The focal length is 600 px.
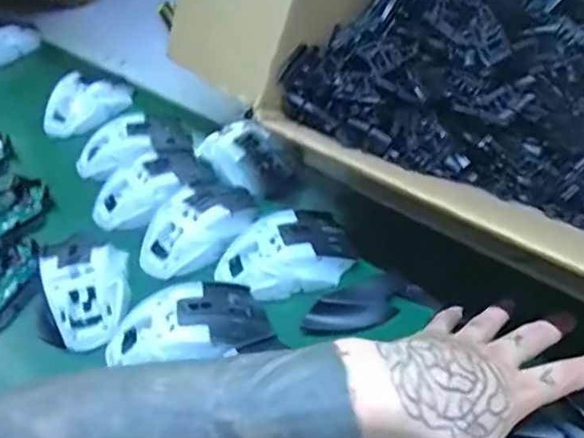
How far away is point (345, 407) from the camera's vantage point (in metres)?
0.30

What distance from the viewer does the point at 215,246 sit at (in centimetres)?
51.0

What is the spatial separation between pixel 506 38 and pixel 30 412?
1.372ft

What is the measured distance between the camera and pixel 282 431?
29.7cm

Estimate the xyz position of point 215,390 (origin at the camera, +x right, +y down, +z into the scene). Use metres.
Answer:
(-0.039, 0.086, 0.302)

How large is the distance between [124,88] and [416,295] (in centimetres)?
42.1

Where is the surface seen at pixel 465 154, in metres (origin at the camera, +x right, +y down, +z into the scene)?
(0.137, -0.051, 0.475)

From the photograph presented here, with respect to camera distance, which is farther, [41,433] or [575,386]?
[575,386]

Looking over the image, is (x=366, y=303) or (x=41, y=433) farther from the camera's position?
(x=366, y=303)

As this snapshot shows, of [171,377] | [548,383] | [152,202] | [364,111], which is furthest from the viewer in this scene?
[152,202]

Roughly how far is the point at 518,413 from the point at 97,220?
1.300 ft

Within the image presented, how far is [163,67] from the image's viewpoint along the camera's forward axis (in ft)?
2.54

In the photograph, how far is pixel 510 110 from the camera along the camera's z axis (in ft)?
1.59

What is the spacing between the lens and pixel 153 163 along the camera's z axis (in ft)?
1.88

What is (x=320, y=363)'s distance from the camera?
0.31 m

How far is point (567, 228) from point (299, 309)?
207 mm

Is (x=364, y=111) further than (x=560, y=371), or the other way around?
(x=364, y=111)

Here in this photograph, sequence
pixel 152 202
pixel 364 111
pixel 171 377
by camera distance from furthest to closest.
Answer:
pixel 152 202 > pixel 364 111 > pixel 171 377

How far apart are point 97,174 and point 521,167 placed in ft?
1.29

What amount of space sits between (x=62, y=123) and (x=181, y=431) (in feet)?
1.54

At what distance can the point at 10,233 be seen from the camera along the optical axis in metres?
0.55

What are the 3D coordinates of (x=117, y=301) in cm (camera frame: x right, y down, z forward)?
(-13.6, 6.4, 47.0)

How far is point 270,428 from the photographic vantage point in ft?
0.97
